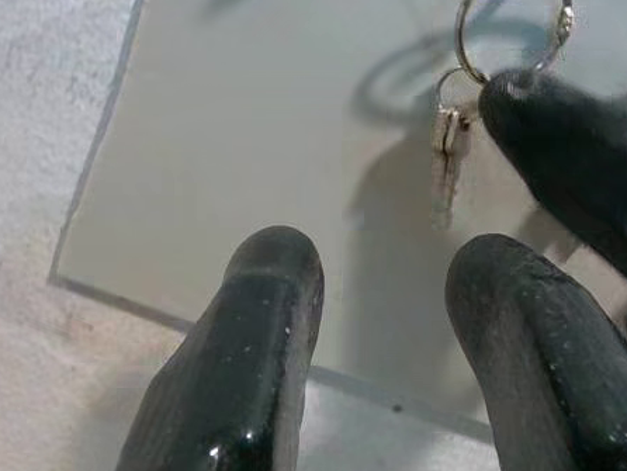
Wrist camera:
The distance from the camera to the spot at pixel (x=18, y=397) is 0.23 m.
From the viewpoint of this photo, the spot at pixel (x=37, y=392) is 0.23 m away.
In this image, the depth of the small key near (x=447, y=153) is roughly 0.19 m.
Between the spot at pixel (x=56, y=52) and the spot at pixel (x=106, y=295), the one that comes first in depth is the spot at pixel (x=56, y=52).
